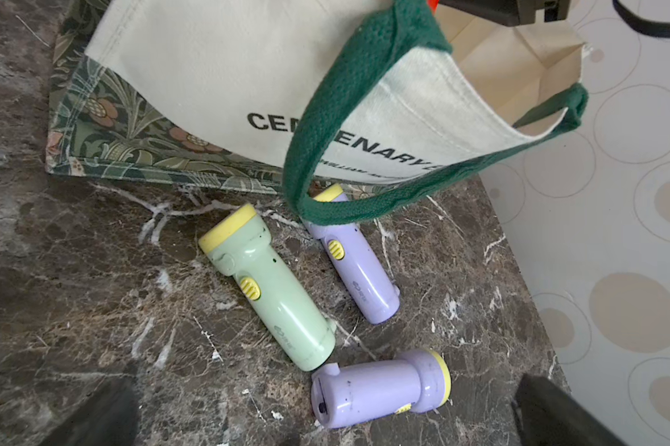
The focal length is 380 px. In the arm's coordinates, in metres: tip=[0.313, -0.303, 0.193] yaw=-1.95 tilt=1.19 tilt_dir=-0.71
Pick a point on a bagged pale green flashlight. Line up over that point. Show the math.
Bagged pale green flashlight: at (236, 246)
Where the gripper would land: (121, 435)
Gap right in the image ≈ 0.034 m
Gap up in the image ≈ 0.101 m
Image right, in the arm's axes = (cos(yaw), sin(yaw)) = (cos(-1.95), sin(-1.95)) = (-0.370, -0.929)
Image up, in the arm's axes = (-sin(yaw), cos(yaw)) = (0.929, -0.370)
Move = gap right × image right + gap up × image up = 0.034 × (-0.370, -0.929) + 0.101 × (0.929, -0.370) = (0.081, -0.069) m
Target = tip + move = (0.313, -0.303) + (0.081, -0.069) = (0.394, -0.372) m
Distance to move = √(0.081² + (-0.069)²) = 0.106 m
Lined up already (within 0.02 m)? 0.106 ≥ 0.02, so no
